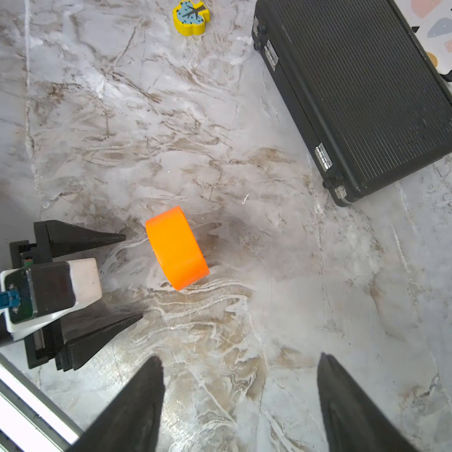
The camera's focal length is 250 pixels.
To aim at the black case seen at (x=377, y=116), where should the TCP go, across and up or down? Roughly is fine.
right: 7 inches; up: 2 inches

Is the orange half-round inside 8 inches of the manipulator's finger tips? Return a boolean.
true

Distance the end effector must still advance to draw even with the black case? Roughly is fine.
12 inches

